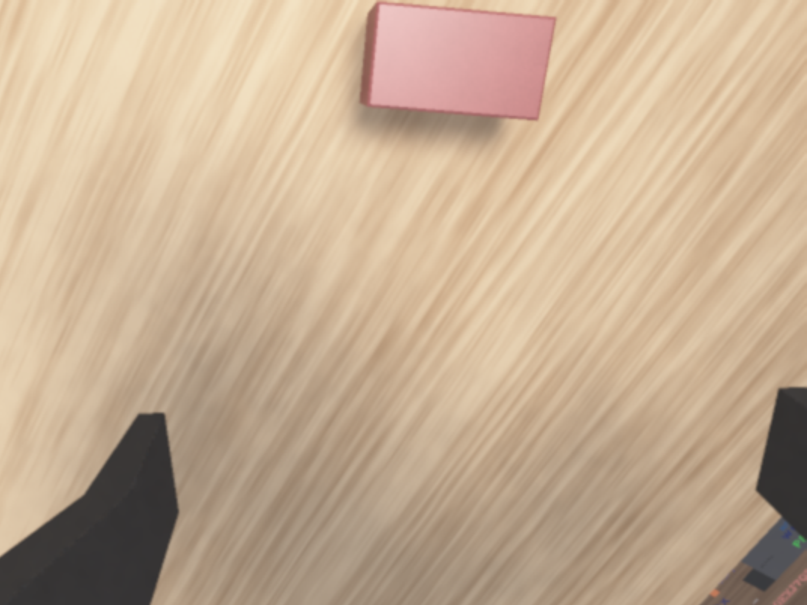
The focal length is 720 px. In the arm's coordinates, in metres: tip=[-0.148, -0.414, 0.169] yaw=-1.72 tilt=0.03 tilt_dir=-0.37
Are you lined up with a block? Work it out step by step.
Block: pixel (455, 60)
Spot straight below the gripper: (395, 276)
Error right in the image ≈ 0.012 m
Error up in the image ≈ 0.064 m
Image right, in the arm's axes = (cos(yaw), sin(yaw)) = (cos(-1.72), sin(-1.72)) = (-0.149, -0.989)
Image up, in the arm's axes = (-sin(yaw), cos(yaw)) = (0.989, -0.149)
Move = error right · image right + error up · image up = 0.012 · (-0.149, -0.989) + 0.064 · (0.989, -0.149) = (0.062, -0.021) m
New position = tip + move = (-0.148, -0.414) + (0.062, -0.021) = (-0.086, -0.435) m
Length of the move = √(0.062² + (-0.021)²) = 0.065 m
Lined up (within 0.02 m)? 0.065 ≥ 0.02, so no
